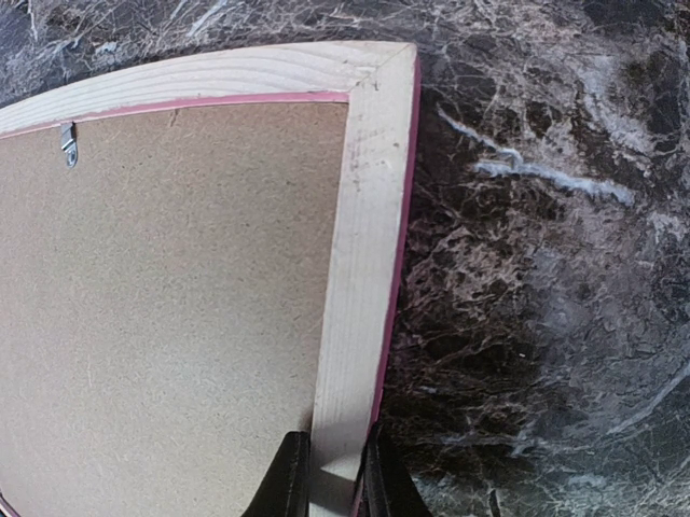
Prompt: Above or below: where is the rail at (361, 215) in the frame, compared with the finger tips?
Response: above

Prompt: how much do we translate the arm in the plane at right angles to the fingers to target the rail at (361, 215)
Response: right 0.6 cm; up 6.0 cm

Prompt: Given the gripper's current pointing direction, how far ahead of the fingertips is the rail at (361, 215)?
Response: 1.8 cm

